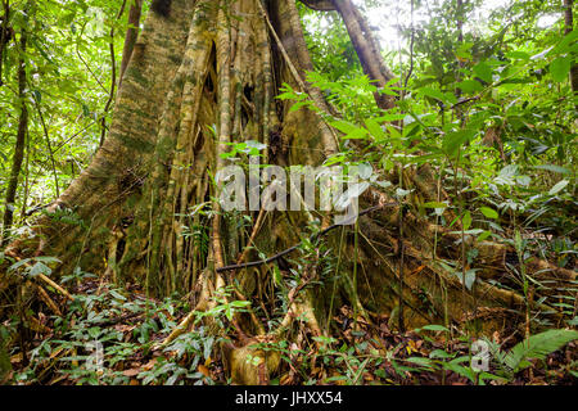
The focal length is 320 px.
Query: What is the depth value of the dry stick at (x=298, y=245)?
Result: roughly 1.86 metres
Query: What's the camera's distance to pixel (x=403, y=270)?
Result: roughly 1.94 metres
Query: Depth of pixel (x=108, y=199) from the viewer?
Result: roughly 2.31 metres
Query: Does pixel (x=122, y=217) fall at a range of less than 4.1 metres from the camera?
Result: yes
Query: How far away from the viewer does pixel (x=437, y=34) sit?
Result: roughly 2.52 metres
